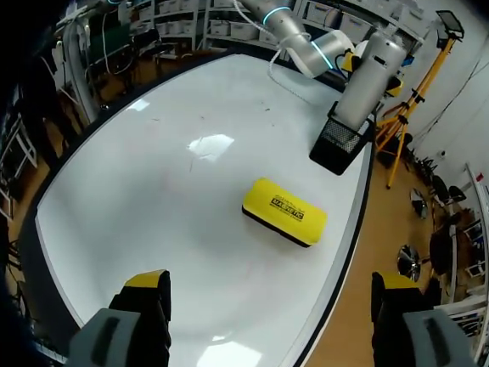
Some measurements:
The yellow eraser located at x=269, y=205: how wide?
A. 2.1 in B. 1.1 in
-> A
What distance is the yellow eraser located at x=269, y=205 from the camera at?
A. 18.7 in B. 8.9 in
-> B
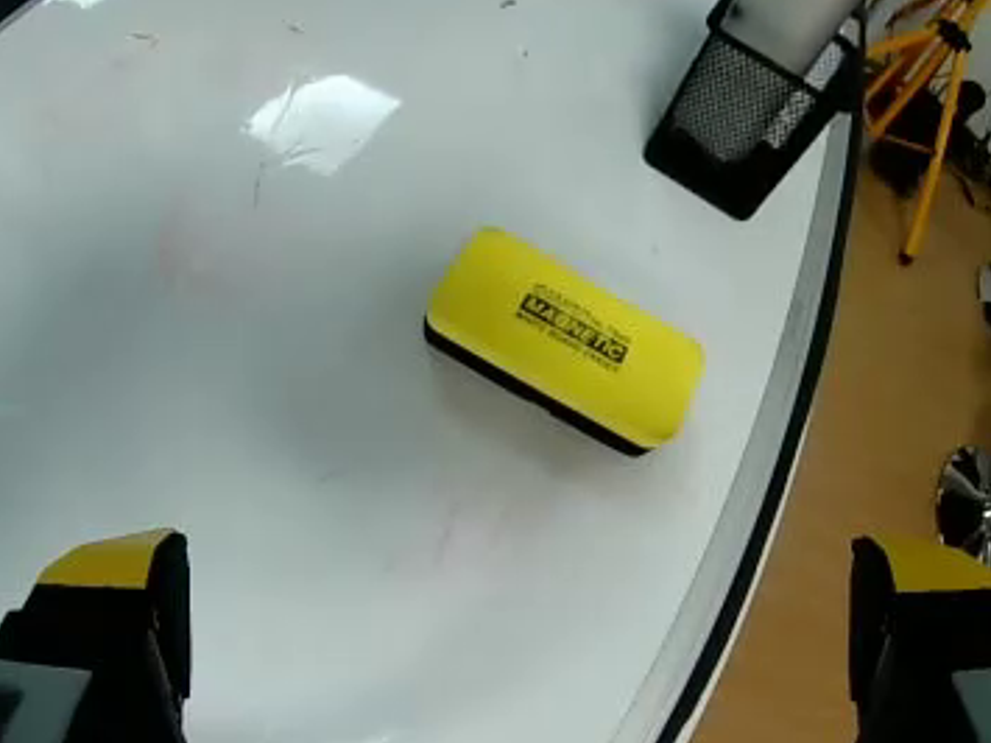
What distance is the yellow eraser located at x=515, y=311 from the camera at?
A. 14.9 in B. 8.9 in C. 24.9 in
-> B
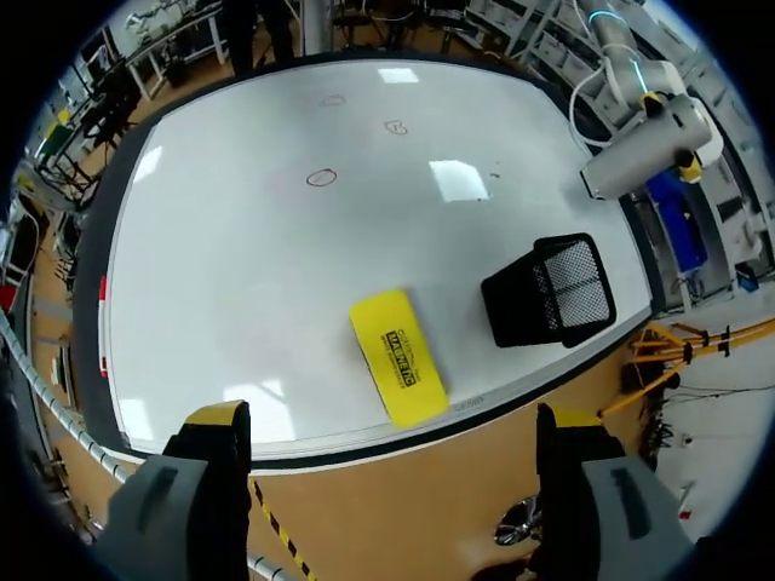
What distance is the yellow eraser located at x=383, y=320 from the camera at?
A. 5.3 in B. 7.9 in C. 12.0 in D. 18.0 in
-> B
